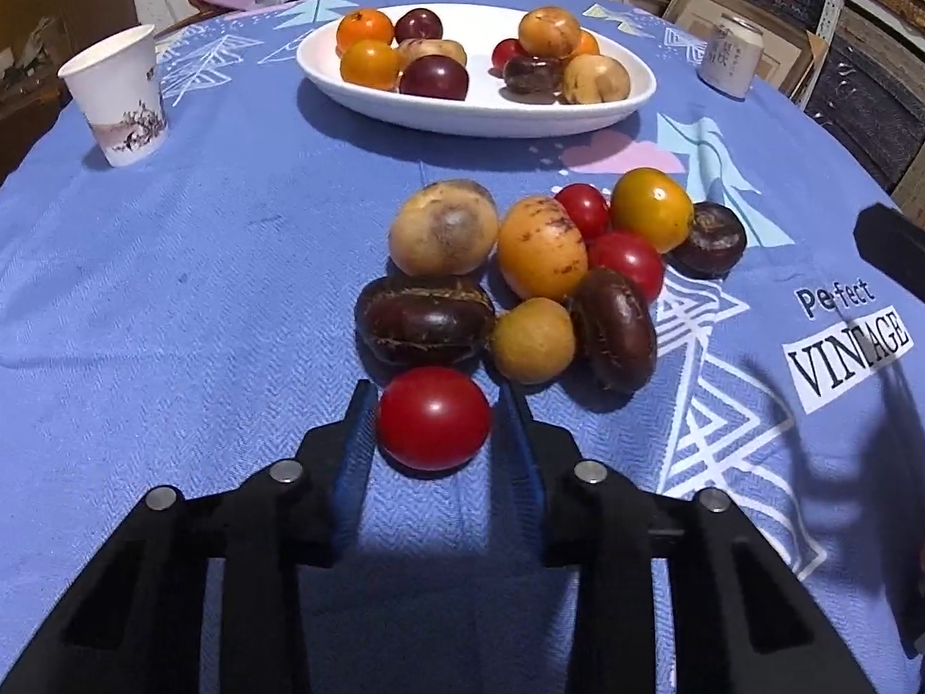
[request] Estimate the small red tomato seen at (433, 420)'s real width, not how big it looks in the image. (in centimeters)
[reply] 3.1 cm
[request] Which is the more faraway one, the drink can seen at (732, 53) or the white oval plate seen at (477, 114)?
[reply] the drink can
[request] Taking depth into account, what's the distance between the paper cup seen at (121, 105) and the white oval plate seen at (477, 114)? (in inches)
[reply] 8.7 in
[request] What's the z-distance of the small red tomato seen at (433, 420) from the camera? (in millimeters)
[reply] 104 mm
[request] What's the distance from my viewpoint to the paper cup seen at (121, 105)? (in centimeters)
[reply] 19.3 cm
